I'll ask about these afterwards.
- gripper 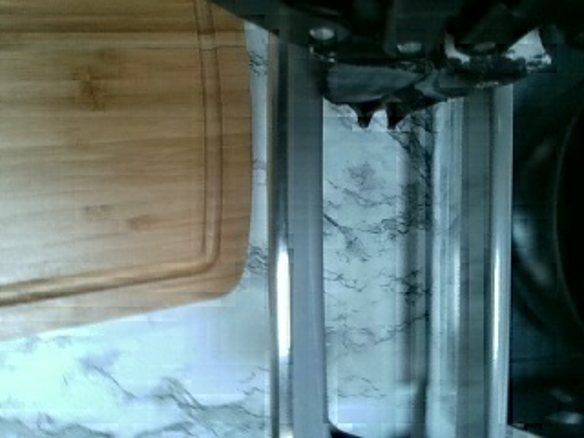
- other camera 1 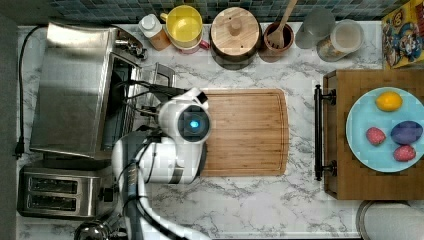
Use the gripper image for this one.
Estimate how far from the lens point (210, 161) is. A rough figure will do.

28 cm.

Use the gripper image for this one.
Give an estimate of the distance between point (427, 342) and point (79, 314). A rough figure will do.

21 cm.

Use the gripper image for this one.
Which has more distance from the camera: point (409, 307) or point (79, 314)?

Point (409, 307).

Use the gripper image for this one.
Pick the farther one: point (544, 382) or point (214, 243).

Point (544, 382).

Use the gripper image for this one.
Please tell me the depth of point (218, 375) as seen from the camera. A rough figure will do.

30 cm.

